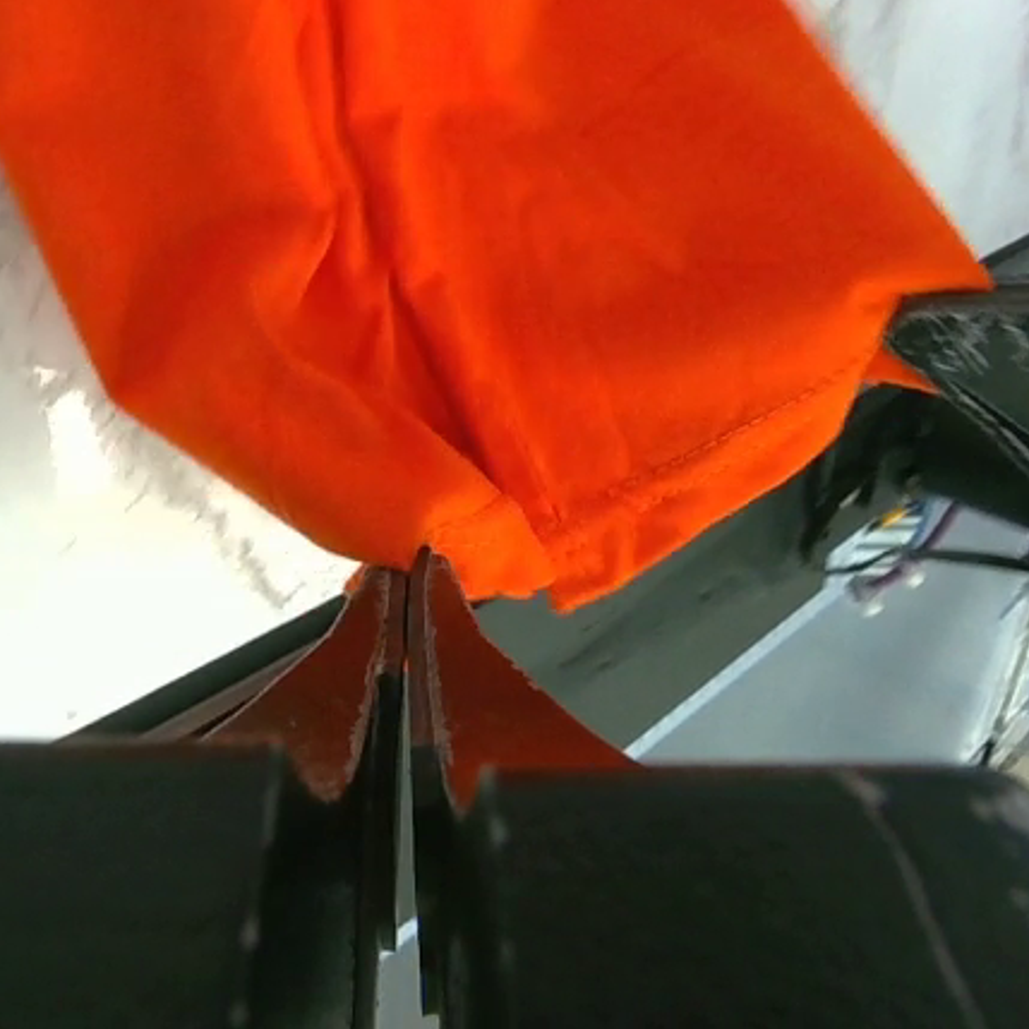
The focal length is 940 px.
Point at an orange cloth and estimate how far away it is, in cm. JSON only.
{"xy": [464, 205], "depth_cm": 20.4}
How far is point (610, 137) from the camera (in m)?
0.211
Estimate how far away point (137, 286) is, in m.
0.169
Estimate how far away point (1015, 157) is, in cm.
43.5
